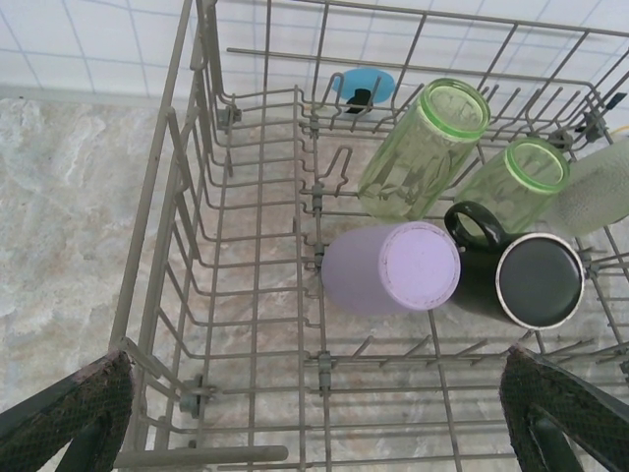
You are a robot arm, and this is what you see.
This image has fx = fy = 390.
**Question:** What's the camera's distance to the spot at pixel (286, 292)?
[1] 57 mm
[2] 211 mm
[3] 110 mm
[4] 406 mm
**Answer:** 4

**Question:** Give me the direct distance from the spot at pixel (63, 303) to the spot at pixel (399, 374).
[1] 172 mm
[2] 45 mm
[3] 88 mm
[4] 337 mm
**Answer:** 4

**Question:** From this vantage point, how far off is the spot at pixel (373, 365)?
[1] 379 mm
[2] 632 mm
**Answer:** 1

**Question:** Can you tell if the spot at pixel (553, 119) is more than 270 mm away from the camera?
[1] Yes
[2] No
**Answer:** 1

